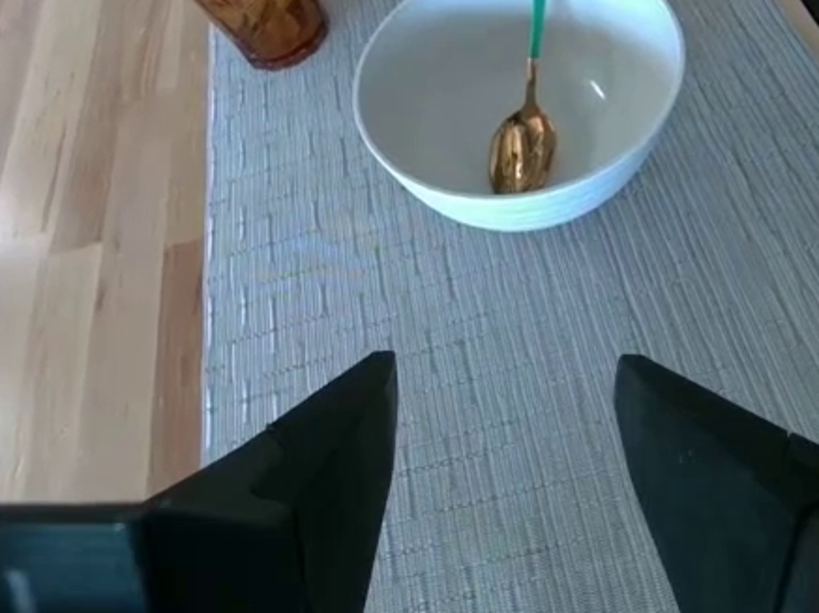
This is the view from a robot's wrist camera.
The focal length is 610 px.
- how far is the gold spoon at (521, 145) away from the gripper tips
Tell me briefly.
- 8.8 inches in a straight line.
